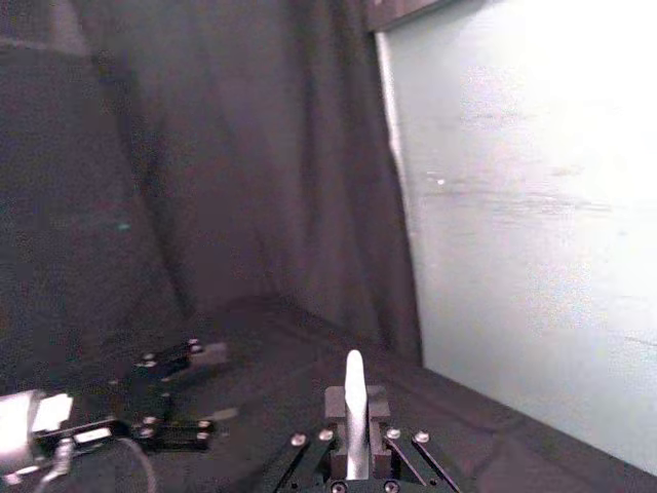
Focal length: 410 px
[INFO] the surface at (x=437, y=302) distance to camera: 88 centimeters
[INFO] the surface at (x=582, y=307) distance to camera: 64 centimeters
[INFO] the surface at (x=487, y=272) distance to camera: 76 centimeters
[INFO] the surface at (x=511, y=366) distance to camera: 78 centimeters
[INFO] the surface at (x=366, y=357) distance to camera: 56 centimeters
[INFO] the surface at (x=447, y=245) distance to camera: 82 centimeters
